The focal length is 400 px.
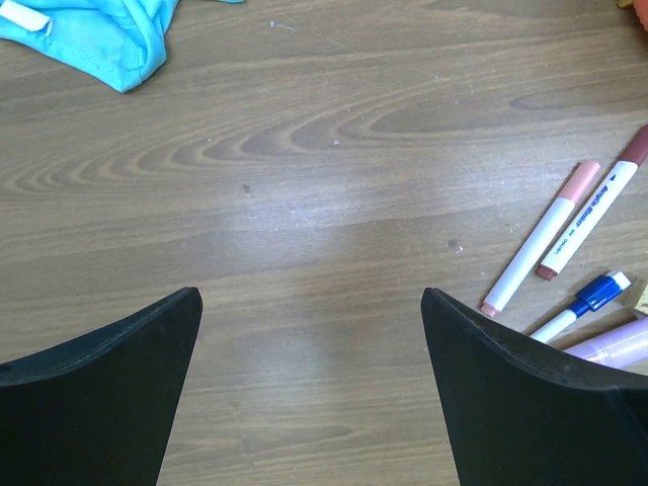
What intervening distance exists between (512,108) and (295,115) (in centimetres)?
15.0

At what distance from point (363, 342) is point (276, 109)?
0.578 feet

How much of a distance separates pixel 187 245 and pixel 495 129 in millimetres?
232

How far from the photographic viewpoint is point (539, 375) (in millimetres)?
71

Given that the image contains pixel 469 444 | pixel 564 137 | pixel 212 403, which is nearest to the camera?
pixel 469 444

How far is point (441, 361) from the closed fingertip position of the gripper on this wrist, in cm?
5.2

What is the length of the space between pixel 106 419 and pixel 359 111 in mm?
241

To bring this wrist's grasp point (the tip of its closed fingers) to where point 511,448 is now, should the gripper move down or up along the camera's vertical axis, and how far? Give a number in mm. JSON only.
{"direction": "down", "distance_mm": 22}

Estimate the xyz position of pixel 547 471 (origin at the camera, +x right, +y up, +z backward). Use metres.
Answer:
(0.039, -0.040, -0.069)

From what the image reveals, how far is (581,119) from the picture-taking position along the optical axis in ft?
0.877

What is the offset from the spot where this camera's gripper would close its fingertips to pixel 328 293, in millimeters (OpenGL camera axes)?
(8, -13, -134)

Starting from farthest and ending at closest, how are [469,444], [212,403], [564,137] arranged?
[212,403] > [564,137] > [469,444]

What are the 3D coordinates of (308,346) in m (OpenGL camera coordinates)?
(-0.013, -0.071, -0.286)

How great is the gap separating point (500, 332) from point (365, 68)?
0.229 metres

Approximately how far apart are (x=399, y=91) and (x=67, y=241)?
0.266 metres

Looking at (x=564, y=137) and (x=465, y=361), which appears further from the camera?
(x=564, y=137)

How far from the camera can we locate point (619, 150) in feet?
0.875

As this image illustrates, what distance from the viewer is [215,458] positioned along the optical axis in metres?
0.294

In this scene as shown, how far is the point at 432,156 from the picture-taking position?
10.80 inches

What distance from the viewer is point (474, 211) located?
27.4cm

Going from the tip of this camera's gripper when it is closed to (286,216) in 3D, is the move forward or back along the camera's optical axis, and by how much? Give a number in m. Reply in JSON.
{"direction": "forward", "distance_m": 0.133}

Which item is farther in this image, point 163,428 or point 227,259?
point 227,259

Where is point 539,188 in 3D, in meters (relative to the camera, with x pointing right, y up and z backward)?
(0.146, 0.041, -0.271)

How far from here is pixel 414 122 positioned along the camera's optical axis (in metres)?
0.274

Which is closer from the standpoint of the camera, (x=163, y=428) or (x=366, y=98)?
(x=163, y=428)

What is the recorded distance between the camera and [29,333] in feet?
0.981

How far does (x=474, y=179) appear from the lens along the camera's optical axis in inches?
10.76
